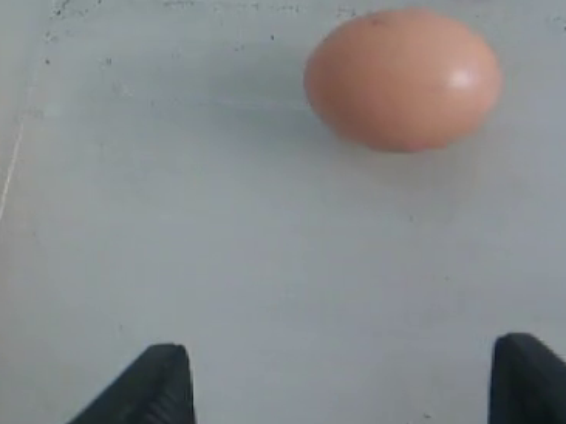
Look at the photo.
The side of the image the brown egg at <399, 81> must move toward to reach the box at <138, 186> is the left.
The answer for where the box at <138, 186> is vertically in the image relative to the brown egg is down.
